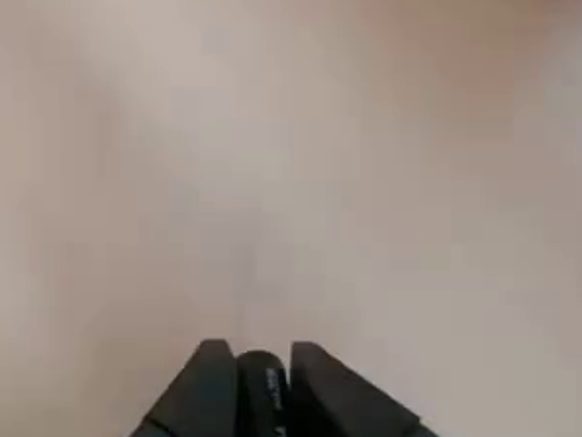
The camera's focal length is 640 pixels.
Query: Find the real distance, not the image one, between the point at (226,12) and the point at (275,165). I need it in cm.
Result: around 3.6 cm
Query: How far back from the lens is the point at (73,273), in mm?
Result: around 123 mm
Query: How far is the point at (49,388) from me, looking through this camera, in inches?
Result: around 4.6 in
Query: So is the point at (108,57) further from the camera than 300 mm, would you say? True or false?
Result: false
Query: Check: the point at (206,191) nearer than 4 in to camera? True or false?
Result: false
